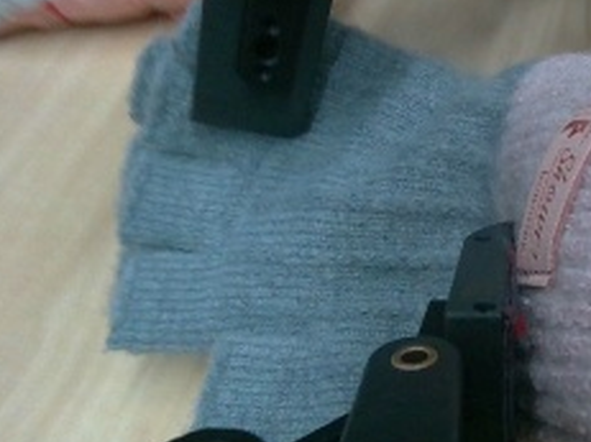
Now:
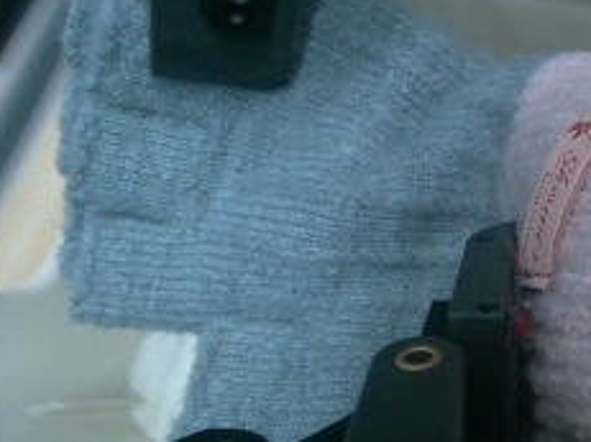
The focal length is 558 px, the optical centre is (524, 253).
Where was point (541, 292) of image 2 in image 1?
moved
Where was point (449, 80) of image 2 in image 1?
moved
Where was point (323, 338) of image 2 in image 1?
moved
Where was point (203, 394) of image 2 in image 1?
moved
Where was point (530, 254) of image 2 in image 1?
moved
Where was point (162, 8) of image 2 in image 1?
moved
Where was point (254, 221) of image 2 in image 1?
moved
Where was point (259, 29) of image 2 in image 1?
moved
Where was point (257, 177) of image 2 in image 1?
moved
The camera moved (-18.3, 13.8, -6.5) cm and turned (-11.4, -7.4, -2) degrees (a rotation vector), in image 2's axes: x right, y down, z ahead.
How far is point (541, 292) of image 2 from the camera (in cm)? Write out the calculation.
Match in image 1: it moved, so can't triangulate
Depth ~ 8.7 cm
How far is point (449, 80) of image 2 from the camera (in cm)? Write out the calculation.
Match in image 1: it moved, so can't triangulate
Depth ~ 13.3 cm
